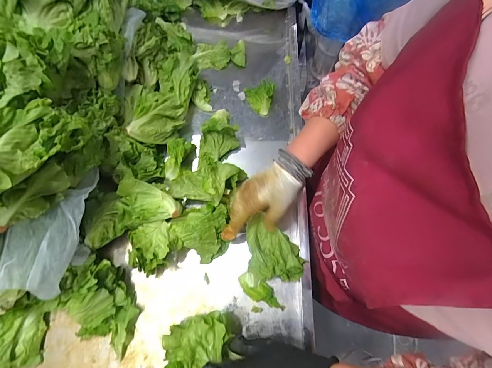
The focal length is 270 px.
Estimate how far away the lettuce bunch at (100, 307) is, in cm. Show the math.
Edge pixels: (61, 281), (137, 321)
Physical span: about 13.6 cm
Apparent span = sqrt((137 - 61)^2 + (321 - 281)^2) = 86 px
Distance from the camera = focal length * physical span / apparent span = 270 * 13.6 / 86 = 42.7 cm
